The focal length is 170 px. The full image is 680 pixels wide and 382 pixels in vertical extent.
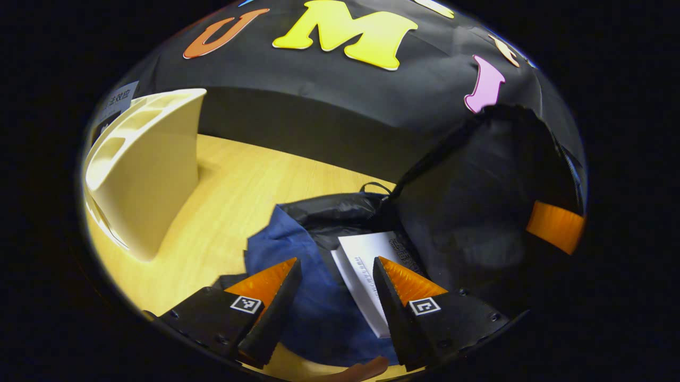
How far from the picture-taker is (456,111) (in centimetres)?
32.2

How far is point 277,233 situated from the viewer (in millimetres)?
184

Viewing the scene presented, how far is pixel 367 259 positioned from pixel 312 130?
1.188 feet

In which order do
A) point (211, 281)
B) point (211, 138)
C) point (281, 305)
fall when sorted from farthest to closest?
1. point (211, 138)
2. point (211, 281)
3. point (281, 305)

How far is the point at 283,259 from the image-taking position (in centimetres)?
16.9

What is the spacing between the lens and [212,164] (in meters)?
0.287

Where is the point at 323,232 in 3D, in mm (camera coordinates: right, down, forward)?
(-21, 61, 226)

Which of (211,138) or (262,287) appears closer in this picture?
(262,287)

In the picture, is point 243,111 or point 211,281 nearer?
point 211,281

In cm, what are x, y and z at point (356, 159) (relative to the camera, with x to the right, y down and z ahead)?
(4.8, -10.6, 45.9)

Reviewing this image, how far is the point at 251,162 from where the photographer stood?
1.142 feet

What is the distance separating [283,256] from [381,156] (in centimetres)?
38.5

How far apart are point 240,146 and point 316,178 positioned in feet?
0.779

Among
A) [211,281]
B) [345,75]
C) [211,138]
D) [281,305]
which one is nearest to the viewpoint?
[281,305]

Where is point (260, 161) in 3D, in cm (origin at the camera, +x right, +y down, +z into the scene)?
(-18.7, -8.7, 36.6)

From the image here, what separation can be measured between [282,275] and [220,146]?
0.420m

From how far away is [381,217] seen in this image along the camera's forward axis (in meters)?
0.240

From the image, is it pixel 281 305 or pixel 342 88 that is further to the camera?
pixel 342 88

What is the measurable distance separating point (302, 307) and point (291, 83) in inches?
18.88

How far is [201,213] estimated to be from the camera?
0.189 metres

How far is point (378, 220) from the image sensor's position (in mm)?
244

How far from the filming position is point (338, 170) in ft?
1.516

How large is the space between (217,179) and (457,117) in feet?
1.980
